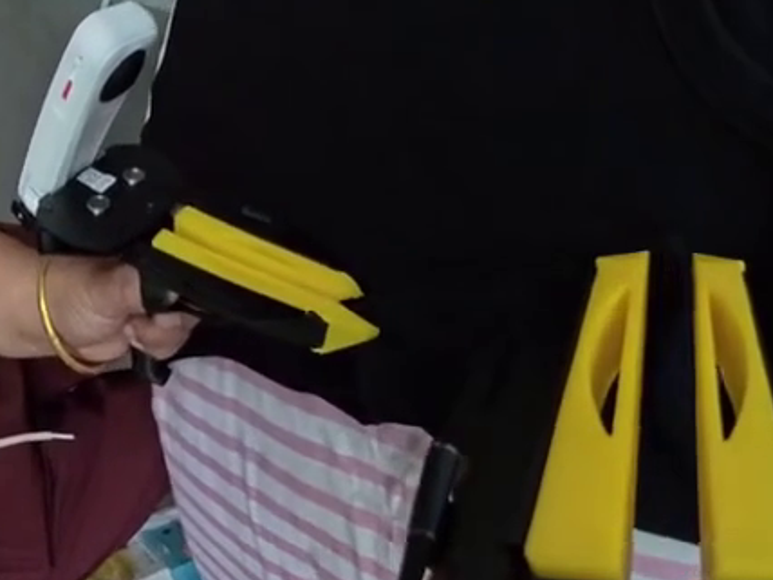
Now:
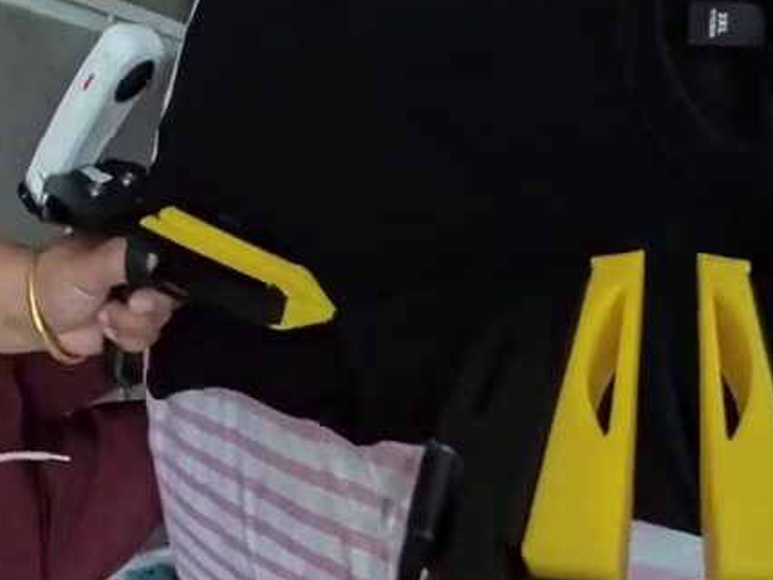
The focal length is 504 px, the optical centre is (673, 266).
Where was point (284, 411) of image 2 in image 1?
[285, 383]
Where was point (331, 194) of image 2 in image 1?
[327, 150]
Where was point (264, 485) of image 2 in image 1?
[266, 458]
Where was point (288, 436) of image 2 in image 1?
[289, 409]
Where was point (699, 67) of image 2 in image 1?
[741, 2]
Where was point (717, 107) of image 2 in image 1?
[761, 50]
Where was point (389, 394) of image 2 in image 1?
[390, 368]
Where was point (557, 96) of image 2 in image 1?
[574, 37]
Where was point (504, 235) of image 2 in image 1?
[514, 194]
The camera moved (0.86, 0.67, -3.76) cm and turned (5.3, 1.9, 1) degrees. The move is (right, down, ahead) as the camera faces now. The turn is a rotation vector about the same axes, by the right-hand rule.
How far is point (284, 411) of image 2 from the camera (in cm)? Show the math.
Match in image 1: (285, 383)
Lens distortion: too large to triangulate
Depth ≈ 37.1 cm
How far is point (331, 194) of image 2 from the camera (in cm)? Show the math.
Match in image 1: (327, 150)
Lens distortion: too large to triangulate
Depth ≈ 36.5 cm
